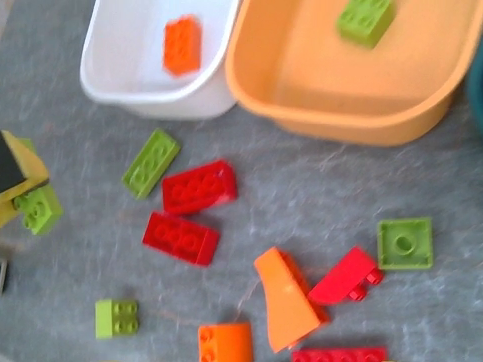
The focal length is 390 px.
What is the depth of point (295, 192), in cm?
31.8
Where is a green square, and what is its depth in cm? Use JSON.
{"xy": [404, 243], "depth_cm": 25.6}
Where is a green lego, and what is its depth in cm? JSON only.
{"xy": [365, 18], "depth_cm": 29.3}
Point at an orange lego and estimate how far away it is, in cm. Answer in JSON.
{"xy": [182, 44], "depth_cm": 37.3}
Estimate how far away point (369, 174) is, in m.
0.29
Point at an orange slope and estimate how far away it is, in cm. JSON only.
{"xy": [285, 299], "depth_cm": 27.2}
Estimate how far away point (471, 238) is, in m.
0.26
